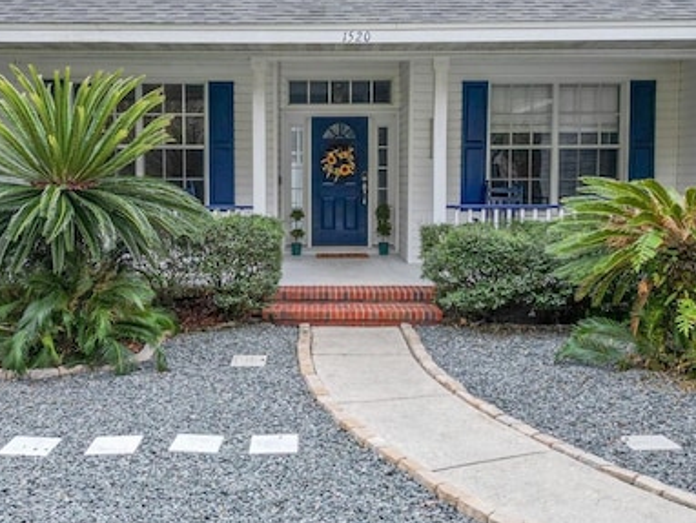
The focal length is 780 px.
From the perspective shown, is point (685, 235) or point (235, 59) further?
point (235, 59)

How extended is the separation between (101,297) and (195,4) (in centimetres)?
370

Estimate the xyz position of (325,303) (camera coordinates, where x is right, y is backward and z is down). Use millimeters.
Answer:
(-230, -7760, 413)

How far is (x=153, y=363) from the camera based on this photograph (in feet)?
19.7

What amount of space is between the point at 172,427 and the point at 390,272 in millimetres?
4746

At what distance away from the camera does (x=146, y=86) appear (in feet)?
32.8

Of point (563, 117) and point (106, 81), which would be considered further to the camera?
point (563, 117)

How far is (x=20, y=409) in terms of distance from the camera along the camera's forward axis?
16.1 feet

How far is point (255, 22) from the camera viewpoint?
784cm

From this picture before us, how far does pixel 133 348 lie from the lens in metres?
6.31

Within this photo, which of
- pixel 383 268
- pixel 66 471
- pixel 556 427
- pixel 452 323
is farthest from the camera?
pixel 383 268

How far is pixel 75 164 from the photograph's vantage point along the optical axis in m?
5.81

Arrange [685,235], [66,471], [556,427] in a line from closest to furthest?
[66,471] < [556,427] < [685,235]

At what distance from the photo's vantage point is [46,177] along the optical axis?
228 inches

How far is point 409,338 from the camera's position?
6892 millimetres

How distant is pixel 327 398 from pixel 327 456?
0.99 m

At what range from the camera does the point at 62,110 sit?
5692 mm

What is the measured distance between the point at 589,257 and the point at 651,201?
59 cm

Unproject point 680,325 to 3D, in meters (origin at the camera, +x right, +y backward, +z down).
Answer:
(2.31, -5.53, 0.44)

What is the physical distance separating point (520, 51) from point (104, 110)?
4.69m

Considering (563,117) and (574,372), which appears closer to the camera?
(574,372)

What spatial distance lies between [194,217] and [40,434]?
98.7 inches

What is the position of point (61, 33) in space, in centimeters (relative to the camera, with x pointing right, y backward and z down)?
(-292, -776, -231)
